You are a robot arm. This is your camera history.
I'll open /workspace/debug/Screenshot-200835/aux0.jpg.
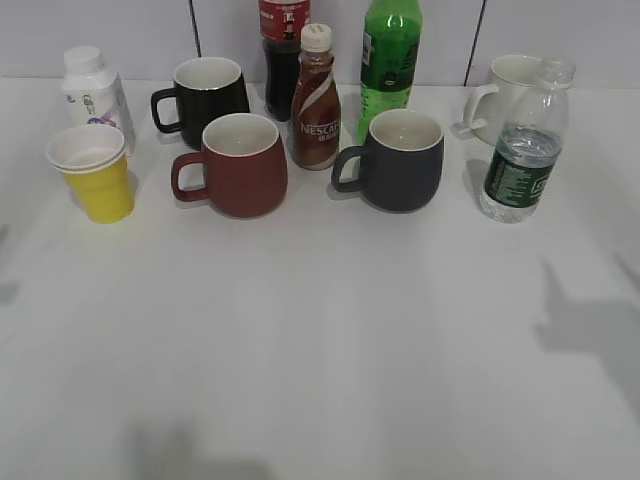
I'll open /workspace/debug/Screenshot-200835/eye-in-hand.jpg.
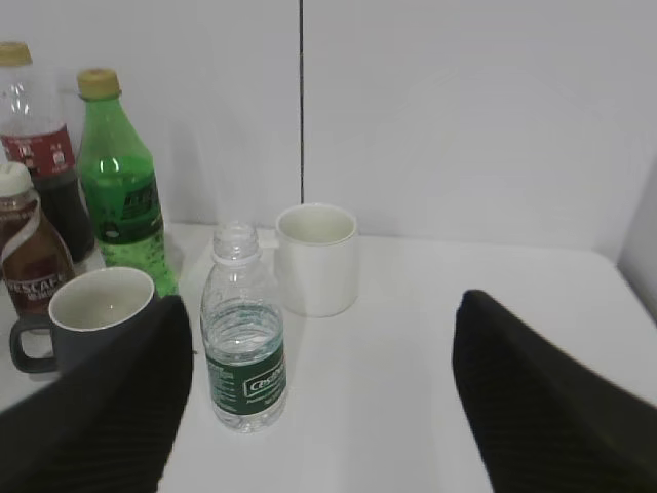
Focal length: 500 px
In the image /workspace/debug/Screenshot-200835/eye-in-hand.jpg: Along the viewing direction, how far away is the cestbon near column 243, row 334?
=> 33.3 cm
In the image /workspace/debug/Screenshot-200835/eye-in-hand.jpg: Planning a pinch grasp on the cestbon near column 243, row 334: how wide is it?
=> 5.4 cm
